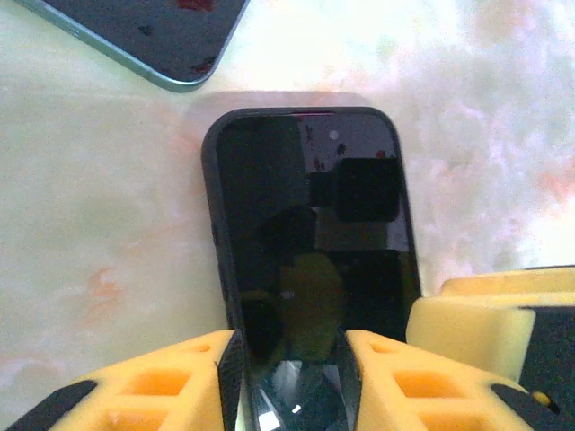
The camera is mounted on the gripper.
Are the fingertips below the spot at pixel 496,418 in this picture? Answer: no
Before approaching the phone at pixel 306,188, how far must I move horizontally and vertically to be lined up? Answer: right 0.2 in, up 1.0 in
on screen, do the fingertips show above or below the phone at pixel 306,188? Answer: below
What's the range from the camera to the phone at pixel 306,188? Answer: 4.4 in
